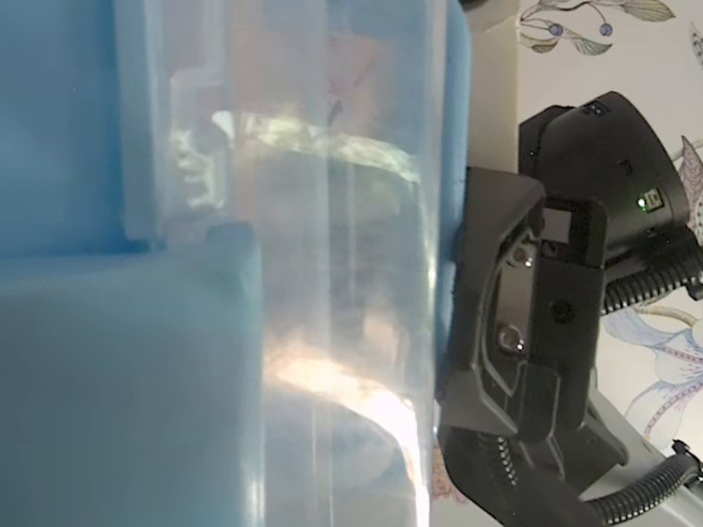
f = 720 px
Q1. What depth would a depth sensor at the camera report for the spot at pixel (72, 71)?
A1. about 8.0 centimetres

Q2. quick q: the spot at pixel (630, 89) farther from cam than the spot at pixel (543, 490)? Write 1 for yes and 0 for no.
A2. 1

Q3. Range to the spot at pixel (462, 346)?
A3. about 17.6 centimetres

